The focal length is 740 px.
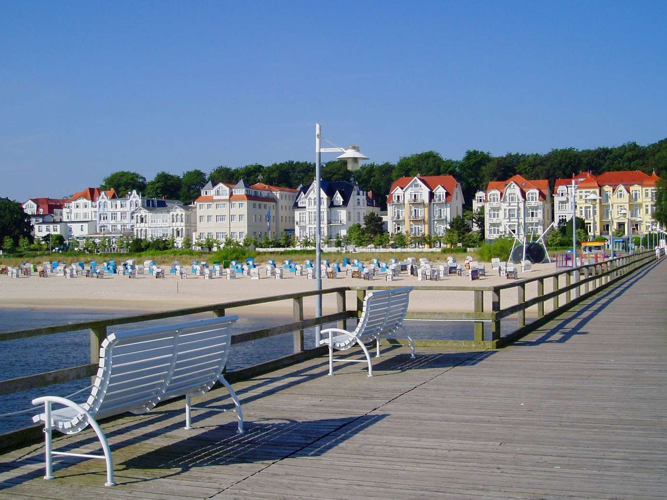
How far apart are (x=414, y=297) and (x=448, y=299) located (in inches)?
69.9

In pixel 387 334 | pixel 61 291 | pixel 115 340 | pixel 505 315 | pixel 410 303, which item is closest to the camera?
pixel 115 340

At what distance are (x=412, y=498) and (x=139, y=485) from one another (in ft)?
5.44

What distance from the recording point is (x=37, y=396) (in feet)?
43.6

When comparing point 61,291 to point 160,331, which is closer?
point 160,331

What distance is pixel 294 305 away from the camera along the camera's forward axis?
9181 millimetres

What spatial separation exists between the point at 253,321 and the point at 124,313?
797cm

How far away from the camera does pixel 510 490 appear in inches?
171

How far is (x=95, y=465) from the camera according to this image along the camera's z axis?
16.2ft

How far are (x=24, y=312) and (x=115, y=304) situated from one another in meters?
4.32

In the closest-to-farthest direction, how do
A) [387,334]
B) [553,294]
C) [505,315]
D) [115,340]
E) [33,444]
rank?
[115,340] → [33,444] → [387,334] → [505,315] → [553,294]

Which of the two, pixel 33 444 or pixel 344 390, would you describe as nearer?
pixel 33 444

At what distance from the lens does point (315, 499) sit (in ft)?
13.8

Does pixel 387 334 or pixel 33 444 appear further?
pixel 387 334

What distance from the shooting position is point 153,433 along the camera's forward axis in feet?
19.2

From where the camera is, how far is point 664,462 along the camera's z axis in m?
4.91

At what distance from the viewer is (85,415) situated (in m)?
4.47

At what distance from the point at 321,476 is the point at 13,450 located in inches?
91.2

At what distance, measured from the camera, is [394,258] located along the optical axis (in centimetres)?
7578

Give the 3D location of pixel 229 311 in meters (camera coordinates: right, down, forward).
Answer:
(-5.28, 3.12, 37.37)

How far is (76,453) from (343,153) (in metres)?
7.95

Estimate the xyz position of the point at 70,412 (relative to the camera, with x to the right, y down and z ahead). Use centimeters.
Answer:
(-170, 105, 478)

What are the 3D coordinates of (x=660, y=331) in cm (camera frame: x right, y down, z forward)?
(585, 146, 1318)
